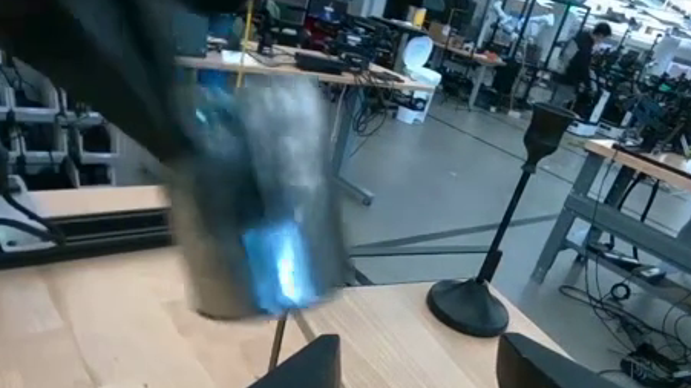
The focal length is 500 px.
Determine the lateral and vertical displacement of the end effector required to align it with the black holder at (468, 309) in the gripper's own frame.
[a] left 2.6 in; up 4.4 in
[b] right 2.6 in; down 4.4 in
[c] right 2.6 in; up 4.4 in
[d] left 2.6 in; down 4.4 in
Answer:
b
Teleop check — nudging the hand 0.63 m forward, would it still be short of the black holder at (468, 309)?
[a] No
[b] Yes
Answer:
a
